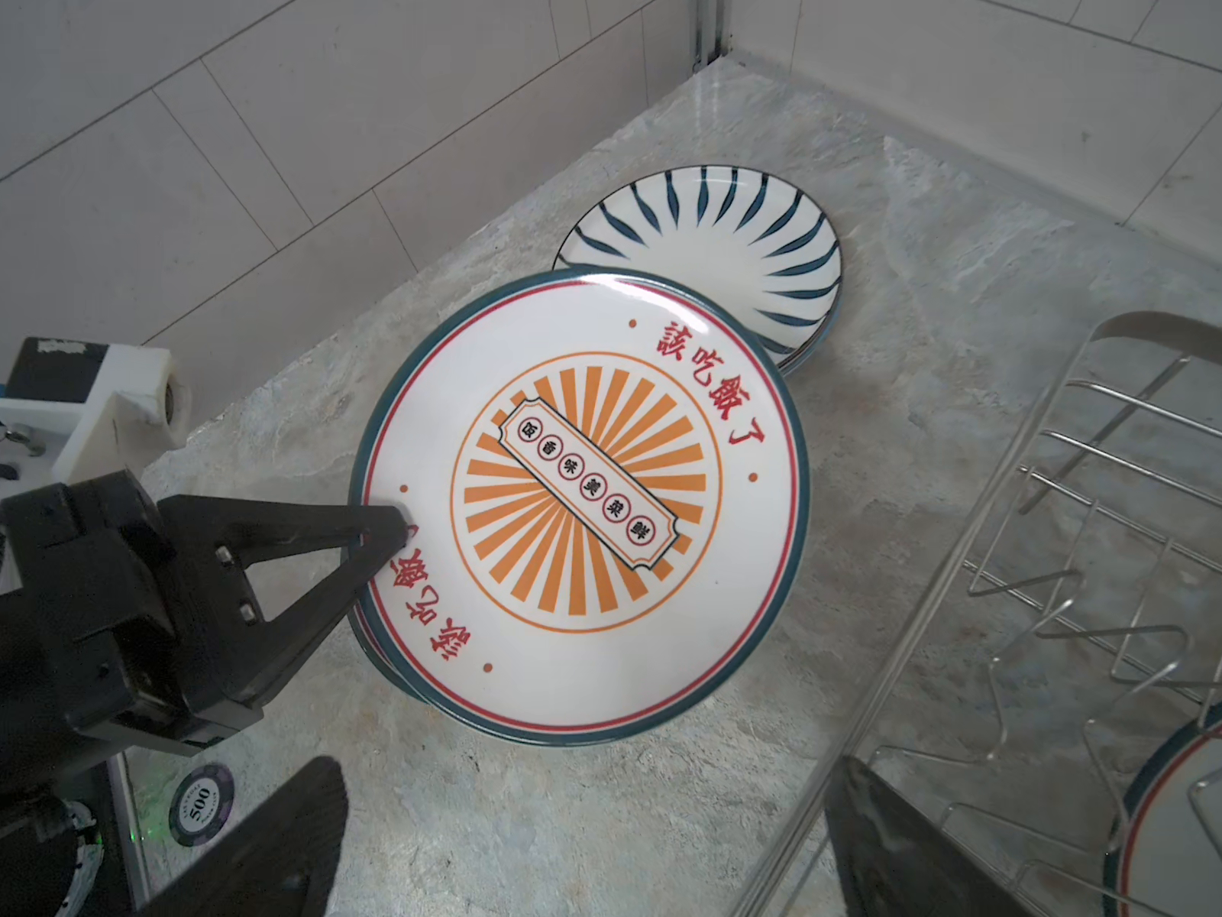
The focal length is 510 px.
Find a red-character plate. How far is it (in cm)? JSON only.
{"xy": [585, 450], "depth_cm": 21.4}
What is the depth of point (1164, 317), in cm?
20.0
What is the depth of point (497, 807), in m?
0.277
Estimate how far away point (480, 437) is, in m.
0.227
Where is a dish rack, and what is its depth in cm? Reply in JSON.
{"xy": [1129, 587], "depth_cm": 26.1}
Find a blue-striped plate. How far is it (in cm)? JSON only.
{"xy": [717, 227], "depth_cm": 39.1}
